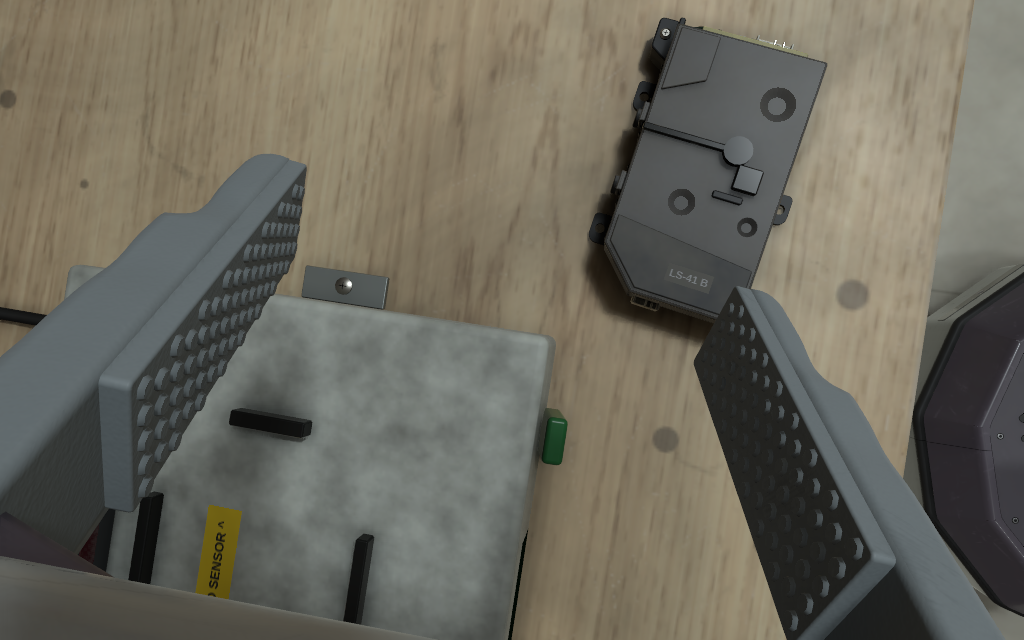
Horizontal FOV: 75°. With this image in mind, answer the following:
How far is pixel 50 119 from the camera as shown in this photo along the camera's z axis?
0.332m

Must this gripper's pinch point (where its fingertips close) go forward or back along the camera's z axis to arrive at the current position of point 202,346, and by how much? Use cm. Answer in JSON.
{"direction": "back", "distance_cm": 5.0}

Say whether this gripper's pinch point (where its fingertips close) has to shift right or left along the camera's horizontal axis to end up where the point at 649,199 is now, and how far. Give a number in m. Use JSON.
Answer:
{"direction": "right", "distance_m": 0.054}

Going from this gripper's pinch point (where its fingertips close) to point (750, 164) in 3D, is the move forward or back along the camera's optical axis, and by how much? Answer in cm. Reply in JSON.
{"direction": "forward", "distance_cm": 11.7}

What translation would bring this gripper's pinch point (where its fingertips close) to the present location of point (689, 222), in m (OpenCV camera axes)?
(0.069, -0.027, 0.120)

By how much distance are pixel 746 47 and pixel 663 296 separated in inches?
4.06

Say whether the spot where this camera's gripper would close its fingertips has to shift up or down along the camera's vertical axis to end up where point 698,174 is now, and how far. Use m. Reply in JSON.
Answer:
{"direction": "up", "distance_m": 0.046}

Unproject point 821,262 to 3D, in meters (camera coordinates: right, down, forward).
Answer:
(0.130, -0.024, 0.283)

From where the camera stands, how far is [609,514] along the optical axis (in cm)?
29.2

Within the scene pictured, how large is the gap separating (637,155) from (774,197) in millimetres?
55

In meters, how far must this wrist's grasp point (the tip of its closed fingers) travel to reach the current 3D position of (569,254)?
0.154

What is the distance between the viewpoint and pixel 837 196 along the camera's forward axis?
28.3cm

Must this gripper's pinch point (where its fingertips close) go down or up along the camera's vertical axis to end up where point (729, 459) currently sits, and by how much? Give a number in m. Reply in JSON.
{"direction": "down", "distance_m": 0.038}

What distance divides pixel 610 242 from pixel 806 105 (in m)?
0.091

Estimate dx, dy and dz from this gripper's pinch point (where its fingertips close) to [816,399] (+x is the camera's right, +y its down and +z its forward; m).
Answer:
(0.050, 0.025, -0.034)

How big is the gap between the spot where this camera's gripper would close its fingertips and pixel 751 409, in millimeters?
56

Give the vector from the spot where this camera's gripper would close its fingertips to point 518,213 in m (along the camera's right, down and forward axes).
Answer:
(0.002, -0.036, 0.155)

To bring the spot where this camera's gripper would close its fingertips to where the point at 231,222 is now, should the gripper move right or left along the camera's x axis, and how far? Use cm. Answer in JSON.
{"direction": "left", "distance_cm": 4.5}

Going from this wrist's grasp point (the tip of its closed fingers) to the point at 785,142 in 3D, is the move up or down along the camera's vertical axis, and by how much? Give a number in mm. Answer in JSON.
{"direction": "up", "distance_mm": 57}

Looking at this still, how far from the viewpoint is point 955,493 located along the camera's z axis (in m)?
0.908
